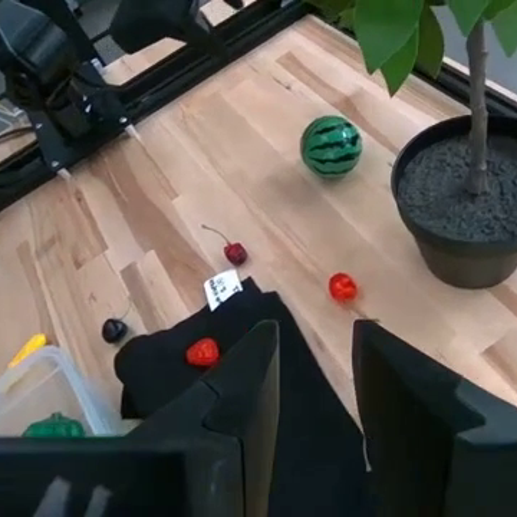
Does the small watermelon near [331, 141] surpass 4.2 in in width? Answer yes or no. No
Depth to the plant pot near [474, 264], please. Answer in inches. I'd estimate 13.3 in.
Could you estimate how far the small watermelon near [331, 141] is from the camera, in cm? Estimated at 45.3 cm.
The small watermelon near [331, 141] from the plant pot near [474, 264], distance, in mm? I get 189 mm.
